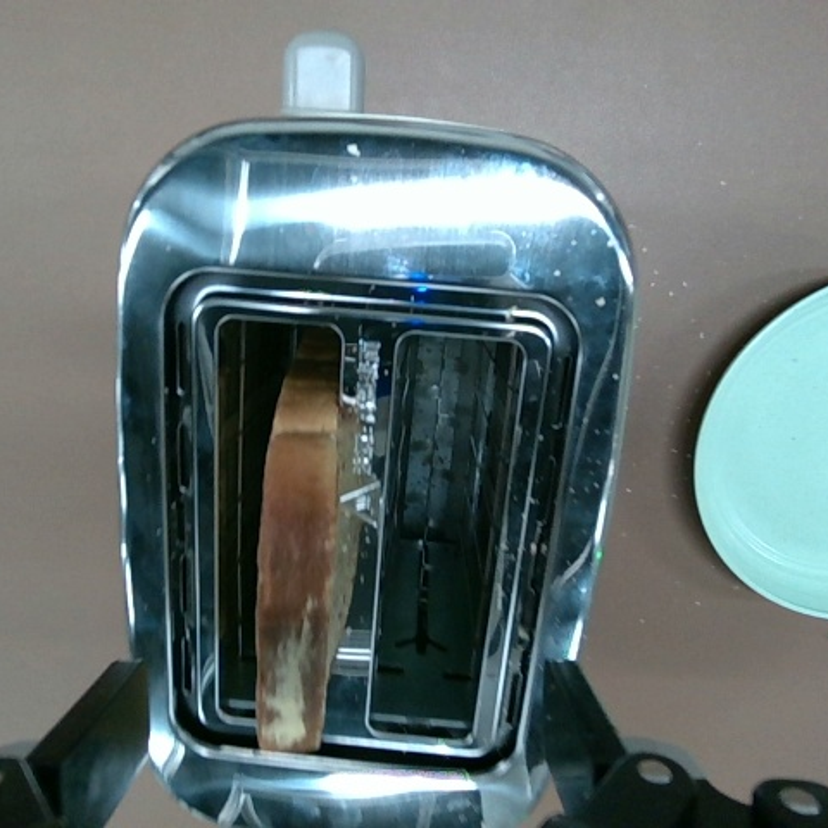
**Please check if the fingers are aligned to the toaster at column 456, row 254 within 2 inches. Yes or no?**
no

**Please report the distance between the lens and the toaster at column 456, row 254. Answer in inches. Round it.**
roughly 7 inches

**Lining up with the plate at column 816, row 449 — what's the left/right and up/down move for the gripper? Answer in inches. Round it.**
right 10 inches, up 1 inch

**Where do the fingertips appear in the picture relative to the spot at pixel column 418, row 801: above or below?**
above

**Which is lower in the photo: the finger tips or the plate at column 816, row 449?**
the finger tips

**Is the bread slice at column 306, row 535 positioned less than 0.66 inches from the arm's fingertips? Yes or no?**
no

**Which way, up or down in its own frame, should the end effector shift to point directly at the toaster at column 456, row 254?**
up

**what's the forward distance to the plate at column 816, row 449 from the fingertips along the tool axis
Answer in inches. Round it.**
roughly 8 inches

